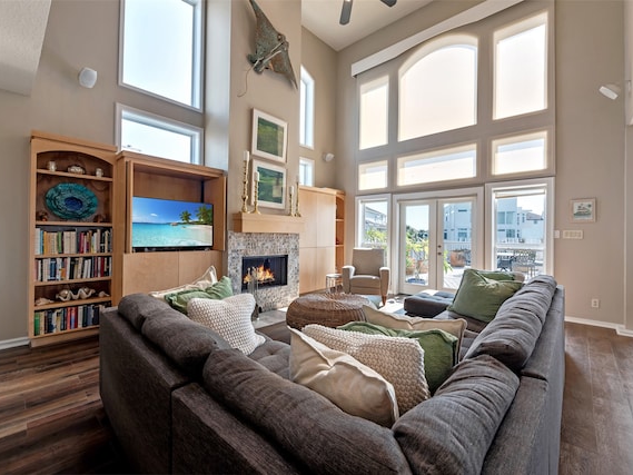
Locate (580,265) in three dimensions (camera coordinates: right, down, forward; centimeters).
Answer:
(356, 37, 393)

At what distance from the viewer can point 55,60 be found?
325cm

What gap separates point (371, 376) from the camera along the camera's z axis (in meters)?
0.78

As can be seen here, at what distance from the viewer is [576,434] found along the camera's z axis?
1.73m

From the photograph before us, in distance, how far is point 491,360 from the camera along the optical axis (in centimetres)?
102

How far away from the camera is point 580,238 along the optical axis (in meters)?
3.93

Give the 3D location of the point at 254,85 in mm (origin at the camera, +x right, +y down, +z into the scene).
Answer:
(-881, -2178, 4316)

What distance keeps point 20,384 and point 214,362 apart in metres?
2.40

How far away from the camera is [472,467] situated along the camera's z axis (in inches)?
22.5

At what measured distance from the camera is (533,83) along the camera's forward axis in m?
4.34

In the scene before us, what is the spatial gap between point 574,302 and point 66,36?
6.93 metres

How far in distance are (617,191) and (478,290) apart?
2.88 m

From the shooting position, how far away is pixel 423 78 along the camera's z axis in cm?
565

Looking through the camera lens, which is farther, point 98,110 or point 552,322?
point 98,110

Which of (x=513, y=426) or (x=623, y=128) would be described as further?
(x=623, y=128)

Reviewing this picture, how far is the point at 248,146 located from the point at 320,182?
8.22 feet

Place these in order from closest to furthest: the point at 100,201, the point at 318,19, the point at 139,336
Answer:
the point at 139,336 < the point at 100,201 < the point at 318,19

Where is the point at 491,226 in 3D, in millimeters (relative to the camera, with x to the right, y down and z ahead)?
(2741, -175, 4606)

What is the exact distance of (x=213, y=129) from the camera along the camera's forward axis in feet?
14.1

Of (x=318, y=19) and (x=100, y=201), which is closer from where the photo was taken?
(x=100, y=201)

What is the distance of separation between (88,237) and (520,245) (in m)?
5.61

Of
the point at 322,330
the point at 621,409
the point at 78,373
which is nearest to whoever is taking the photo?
the point at 322,330

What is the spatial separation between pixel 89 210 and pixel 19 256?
73cm
